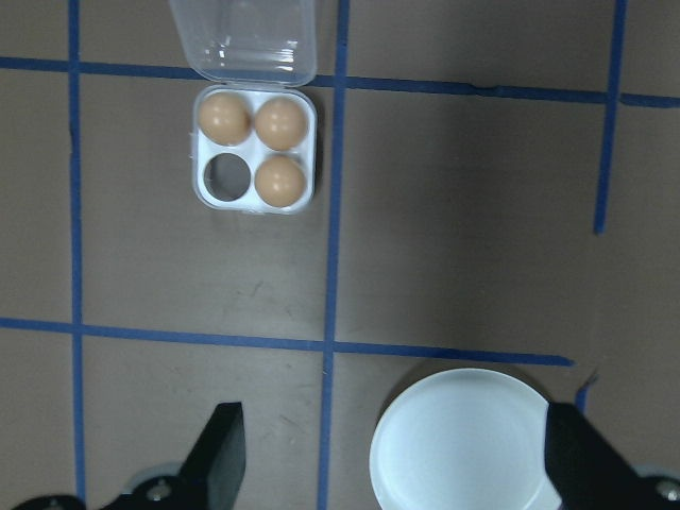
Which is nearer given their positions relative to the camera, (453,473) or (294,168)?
(294,168)

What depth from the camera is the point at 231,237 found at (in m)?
0.450

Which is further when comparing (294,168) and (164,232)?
(164,232)

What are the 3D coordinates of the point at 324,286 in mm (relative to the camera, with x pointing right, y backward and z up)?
(-18, -453, -28)

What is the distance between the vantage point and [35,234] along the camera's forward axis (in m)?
0.454

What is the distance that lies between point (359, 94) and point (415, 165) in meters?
0.080

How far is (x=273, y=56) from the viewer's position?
42.7cm

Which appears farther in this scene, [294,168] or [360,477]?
[360,477]

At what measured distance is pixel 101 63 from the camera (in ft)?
1.430

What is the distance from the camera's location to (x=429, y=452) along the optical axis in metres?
0.460

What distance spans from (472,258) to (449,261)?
2.0cm

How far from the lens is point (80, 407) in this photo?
47.2cm

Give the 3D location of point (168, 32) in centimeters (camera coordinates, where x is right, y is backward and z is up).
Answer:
(-15.5, -43.2, 19.6)

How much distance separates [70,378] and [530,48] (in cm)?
51.9

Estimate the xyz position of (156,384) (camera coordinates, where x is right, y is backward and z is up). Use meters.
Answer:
(-0.178, -0.467, -0.122)

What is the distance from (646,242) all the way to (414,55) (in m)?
0.266

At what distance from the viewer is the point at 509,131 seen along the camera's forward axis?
0.434 m

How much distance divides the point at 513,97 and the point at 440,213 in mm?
118

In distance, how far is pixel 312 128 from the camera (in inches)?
16.30

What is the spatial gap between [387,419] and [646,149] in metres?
0.333

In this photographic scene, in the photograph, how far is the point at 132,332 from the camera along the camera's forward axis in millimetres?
463
